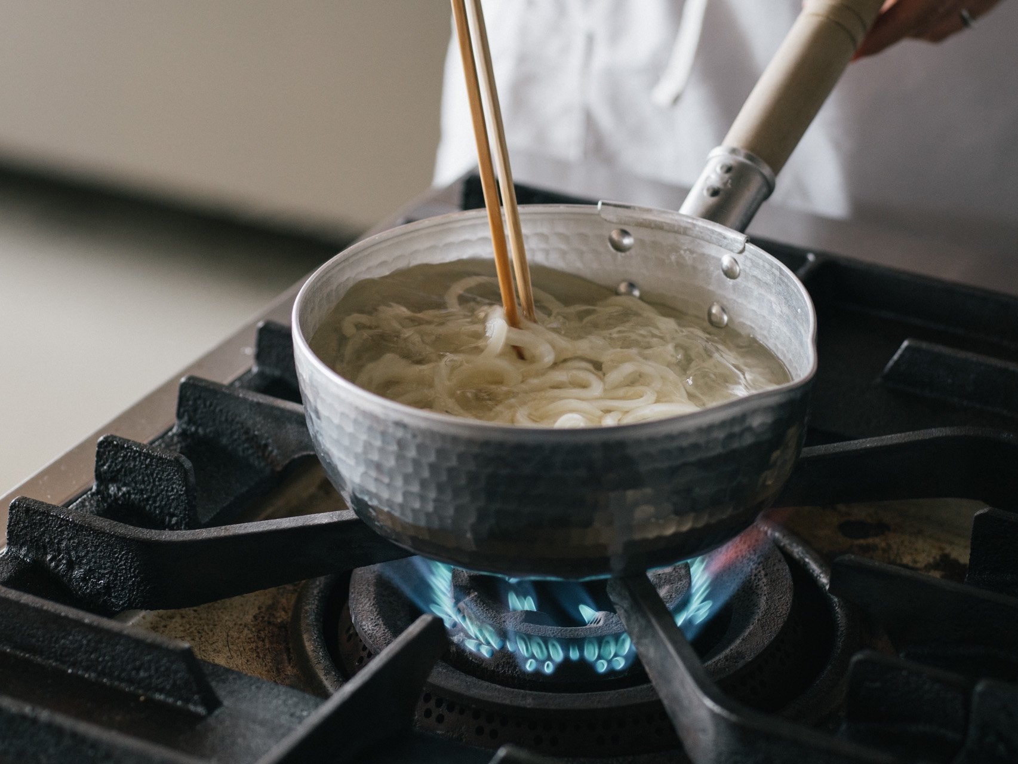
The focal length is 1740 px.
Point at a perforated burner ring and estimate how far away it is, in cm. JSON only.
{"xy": [620, 708], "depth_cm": 64.6}
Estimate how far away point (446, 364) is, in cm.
67.9
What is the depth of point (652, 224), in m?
0.72
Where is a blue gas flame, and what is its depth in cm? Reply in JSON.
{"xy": [578, 603], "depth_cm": 71.5}
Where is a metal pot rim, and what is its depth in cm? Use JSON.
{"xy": [551, 431], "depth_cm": 57.0}
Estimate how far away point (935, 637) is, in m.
0.65
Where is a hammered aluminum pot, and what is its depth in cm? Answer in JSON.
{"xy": [568, 468], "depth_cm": 57.6}
